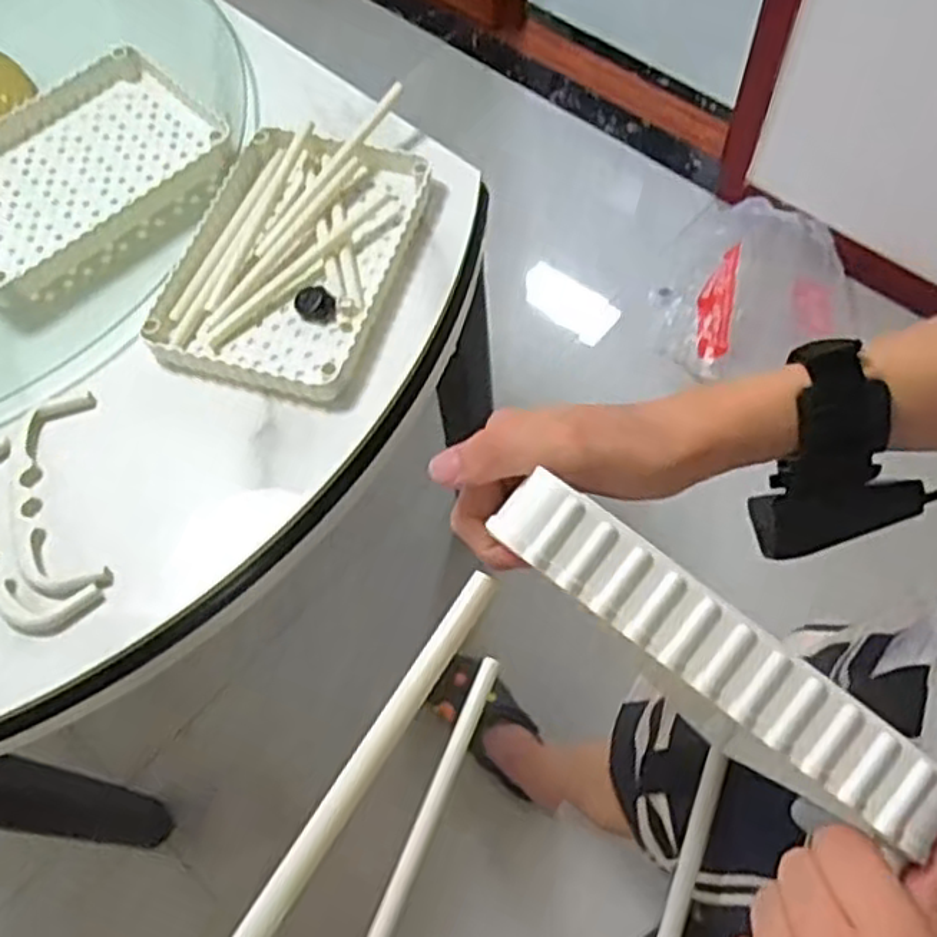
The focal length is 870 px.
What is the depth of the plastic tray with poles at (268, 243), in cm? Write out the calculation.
Edge pixels: (396, 83), (244, 387)
Physical span ≈ 32.8 cm
Span in the image = sqrt((396 - 244)^2 + (387 - 83)^2) = 340 px
Depth = focal length * physical span / span in the image = 870 * 32.8 / 340 = 83.9 cm
